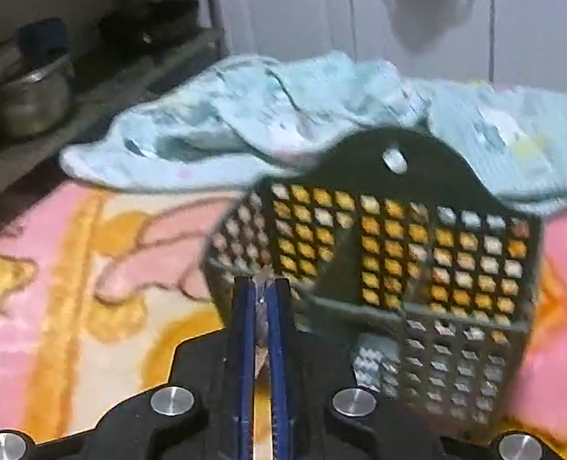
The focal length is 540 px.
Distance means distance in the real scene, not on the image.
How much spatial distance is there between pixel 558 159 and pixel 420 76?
109.7 centimetres

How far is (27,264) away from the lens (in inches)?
18.91

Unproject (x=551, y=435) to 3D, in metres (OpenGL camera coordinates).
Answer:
(0.162, -0.129, -0.280)

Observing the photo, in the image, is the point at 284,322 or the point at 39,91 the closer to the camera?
the point at 284,322

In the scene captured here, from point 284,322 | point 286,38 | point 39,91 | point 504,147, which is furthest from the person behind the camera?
point 286,38

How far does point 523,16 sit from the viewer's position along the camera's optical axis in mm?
1262

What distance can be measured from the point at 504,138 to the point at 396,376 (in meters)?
0.329

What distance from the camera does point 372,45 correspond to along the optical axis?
1486 millimetres

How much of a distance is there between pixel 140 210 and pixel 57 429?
0.859 feet

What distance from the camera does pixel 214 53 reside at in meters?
1.624

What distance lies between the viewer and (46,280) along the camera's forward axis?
459mm

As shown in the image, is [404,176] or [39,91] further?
[39,91]

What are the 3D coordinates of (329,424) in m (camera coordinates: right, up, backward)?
(0.007, -0.031, -0.081)

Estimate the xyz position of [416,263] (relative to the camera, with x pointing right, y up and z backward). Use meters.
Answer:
(0.080, -0.021, -0.316)

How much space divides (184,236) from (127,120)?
0.796 feet

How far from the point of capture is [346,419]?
0.260ft

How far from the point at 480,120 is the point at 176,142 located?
33.7 centimetres

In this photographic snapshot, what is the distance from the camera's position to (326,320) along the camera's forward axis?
0.277m

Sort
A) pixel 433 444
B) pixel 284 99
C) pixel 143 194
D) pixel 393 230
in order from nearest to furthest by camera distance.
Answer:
pixel 433 444
pixel 393 230
pixel 143 194
pixel 284 99

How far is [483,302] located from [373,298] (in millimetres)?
72

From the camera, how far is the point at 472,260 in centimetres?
30.2

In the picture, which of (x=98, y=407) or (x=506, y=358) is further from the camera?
(x=98, y=407)

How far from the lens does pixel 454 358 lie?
0.830 ft
